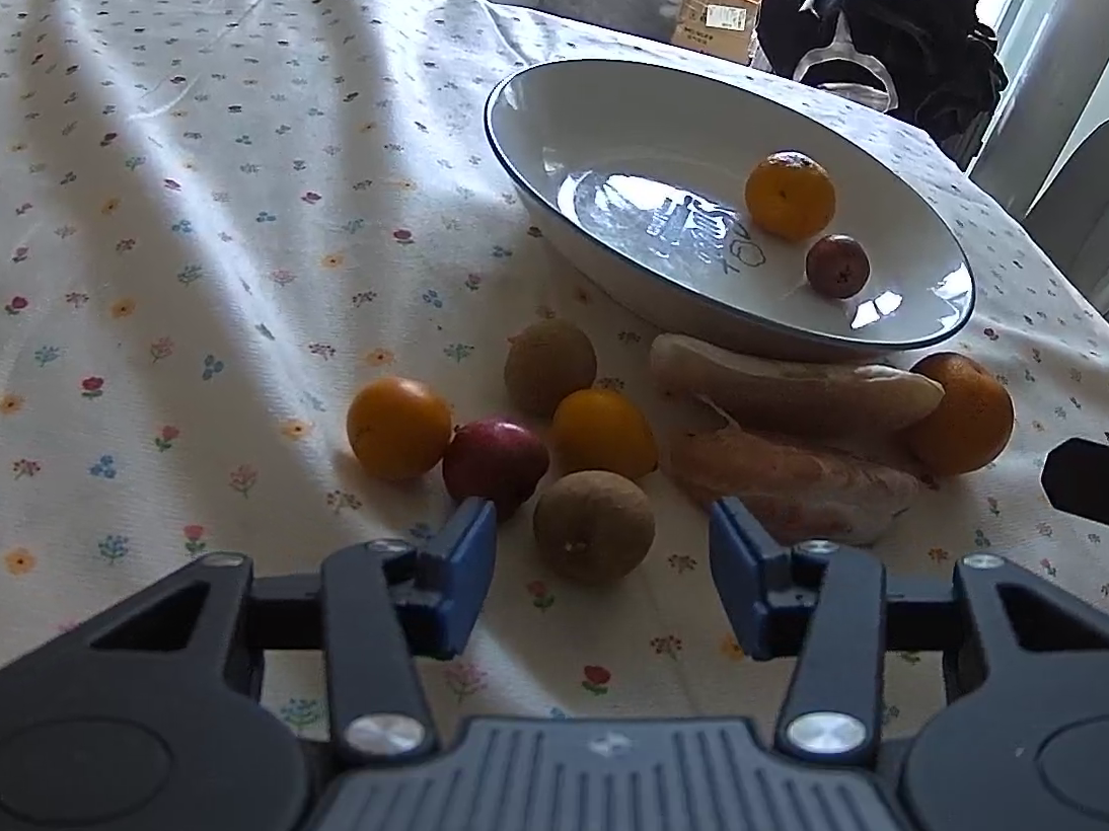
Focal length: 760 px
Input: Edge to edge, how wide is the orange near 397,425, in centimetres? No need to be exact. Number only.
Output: 3
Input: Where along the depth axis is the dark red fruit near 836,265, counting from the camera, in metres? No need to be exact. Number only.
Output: 0.29
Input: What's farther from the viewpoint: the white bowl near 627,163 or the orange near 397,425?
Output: white bowl
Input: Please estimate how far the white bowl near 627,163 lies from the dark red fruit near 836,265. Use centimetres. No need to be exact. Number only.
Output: 11
